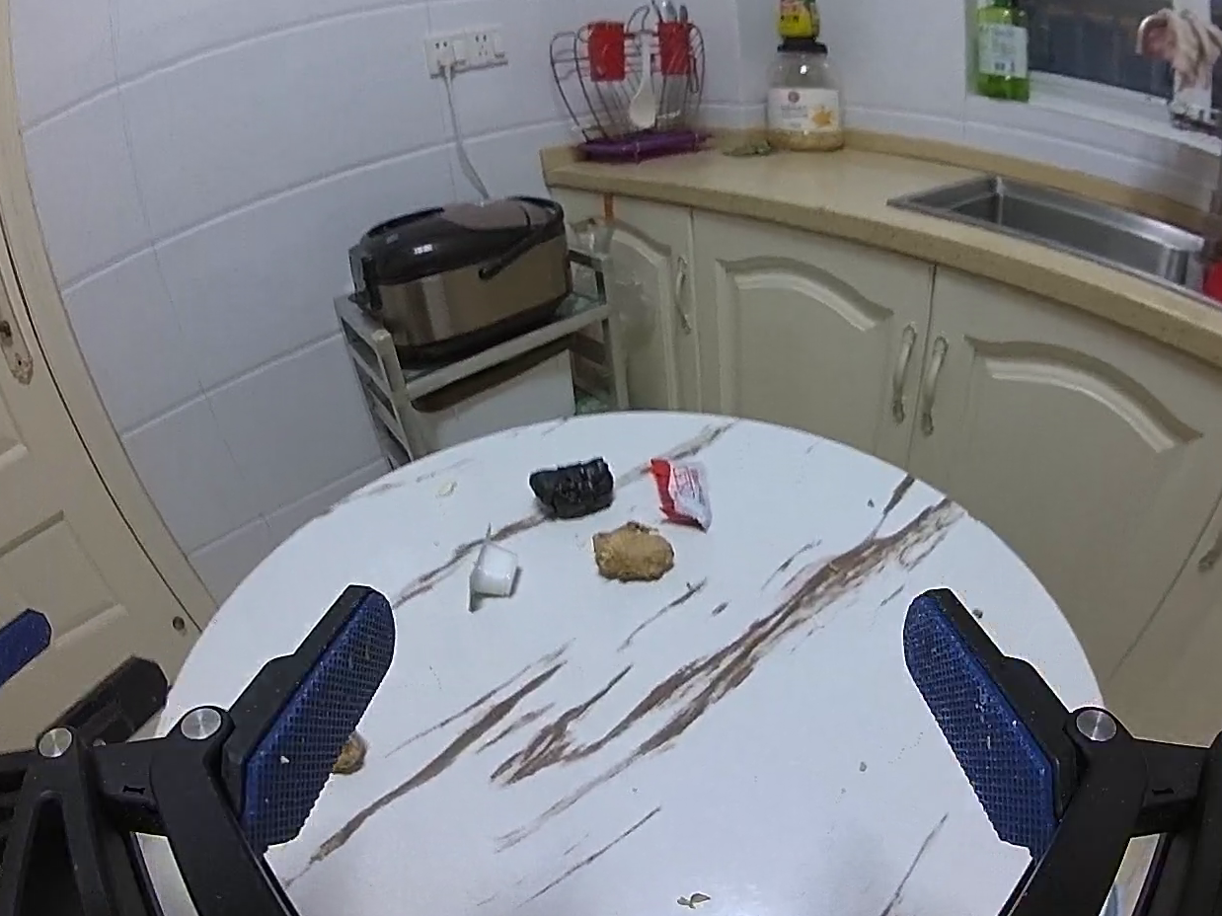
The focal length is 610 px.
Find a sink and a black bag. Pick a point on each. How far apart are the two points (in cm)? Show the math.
Sink: at (1046, 220), depth ≈ 89.6 cm
Black bag: at (574, 487), depth ≈ 41.9 cm
Offset in the image plane ≈ 88.3 cm
Depth offset = 89.6 − 41.9 = 47.7 cm
Total distance = √(offset in the image plane² + depth offset²) = √(88.3² + 47.7²) = 100.4 cm
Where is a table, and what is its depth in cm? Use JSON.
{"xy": [750, 773], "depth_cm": 25.6}
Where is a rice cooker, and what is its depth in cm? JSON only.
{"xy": [464, 274], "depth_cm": 90.0}
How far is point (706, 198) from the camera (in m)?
0.918
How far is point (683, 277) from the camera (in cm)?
105.5
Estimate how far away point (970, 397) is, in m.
0.704
